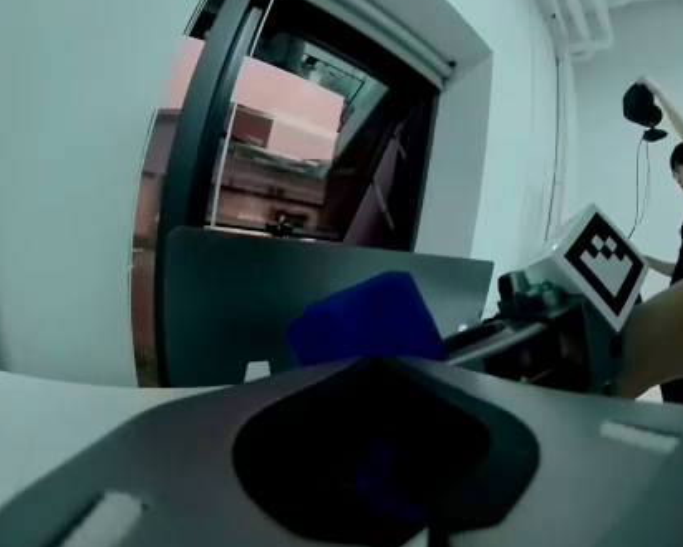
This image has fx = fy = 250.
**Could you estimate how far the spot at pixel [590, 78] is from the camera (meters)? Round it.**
approximately 0.99 m

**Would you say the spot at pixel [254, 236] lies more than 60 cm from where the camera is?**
nope

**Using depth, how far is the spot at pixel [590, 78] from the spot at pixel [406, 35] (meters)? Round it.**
approximately 1.88 m

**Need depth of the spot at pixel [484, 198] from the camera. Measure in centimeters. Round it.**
approximately 71 cm

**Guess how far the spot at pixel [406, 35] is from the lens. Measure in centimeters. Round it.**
approximately 59 cm

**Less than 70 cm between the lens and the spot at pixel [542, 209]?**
nope

